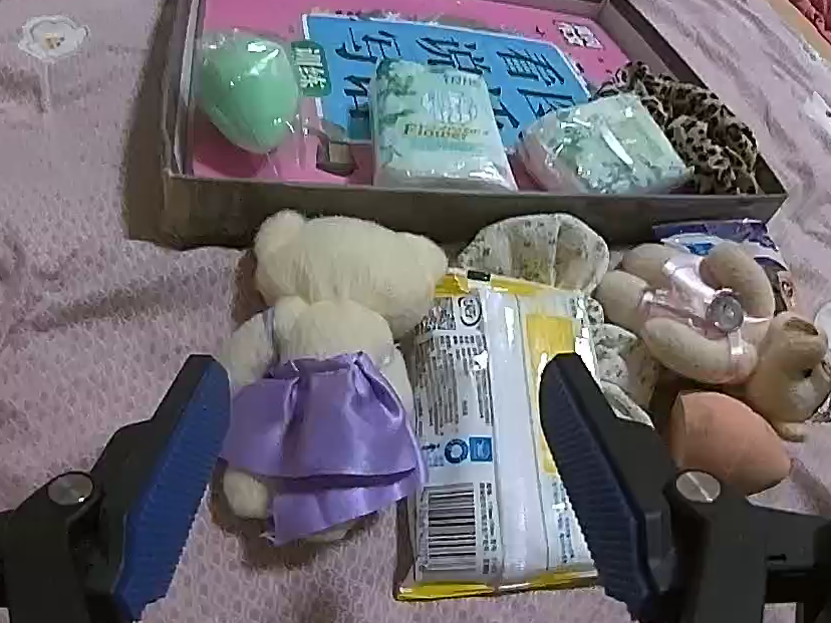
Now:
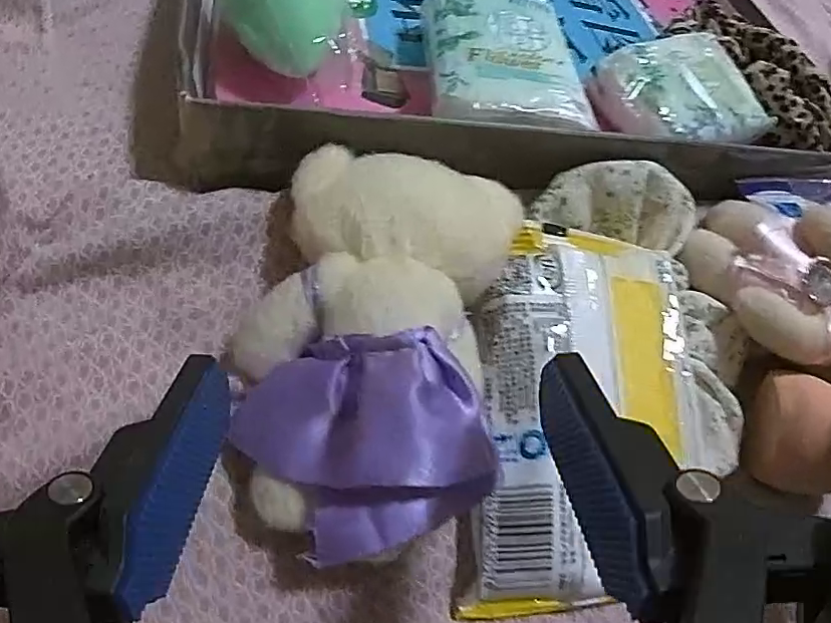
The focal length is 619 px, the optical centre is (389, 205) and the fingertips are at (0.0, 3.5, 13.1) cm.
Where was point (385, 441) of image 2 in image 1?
[327, 441]
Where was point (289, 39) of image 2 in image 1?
[252, 123]
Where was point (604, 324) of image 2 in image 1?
[519, 354]
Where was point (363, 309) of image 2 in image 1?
[311, 341]
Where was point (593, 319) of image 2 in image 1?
[510, 349]
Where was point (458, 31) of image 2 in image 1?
[396, 109]
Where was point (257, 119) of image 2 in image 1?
[227, 190]
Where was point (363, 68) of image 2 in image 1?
[317, 143]
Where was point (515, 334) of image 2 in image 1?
[440, 362]
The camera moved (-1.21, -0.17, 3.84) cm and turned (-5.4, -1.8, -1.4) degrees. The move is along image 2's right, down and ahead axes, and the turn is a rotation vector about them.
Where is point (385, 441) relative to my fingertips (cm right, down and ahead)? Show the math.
Match in image 1: (327, 441)
Lens distortion: small
Without the rotation = (327, 441) rotated by (5.4, 1.8, 1.4) degrees = (343, 374)
Disparity in y = 374 - 441 = -67 px
Pixels from centre = 374 - 205 = 169 px
Depth = (focal length × move down - pixels from centre × move ahead) / disparity = (619 × (-0.17) - 169 × 3.84) / (-67) = (-105.23 - 648.96) / (-67) = -754.19 / (-67) = 11.3 cm
Right of the camera ≈ -0.1 cm
Down from the camera ≈ 4.5 cm
Offset = (right, down, depth) - fingertips = (-0.1, 4.5, 11.3) - (0.0, 3.5, 13.1) = (-0.1, 1.0, -1.8) cm
If I closed now, would that point be between the fingertips? yes
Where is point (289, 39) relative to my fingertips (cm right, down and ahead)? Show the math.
Match in image 1: (252, 123)
Lens distortion: too large to triangulate
Estimated depth ≈ 19.2 cm
Right of the camera ≈ -3.2 cm
Down from the camera ≈ -5.3 cm
Offset = (right, down, depth) - fingertips = (-3.2, -5.3, 19.2) - (0.0, 3.5, 13.1) = (-3.2, -8.8, 6.1) cm
If I closed now, would that point be between the fingertips? no
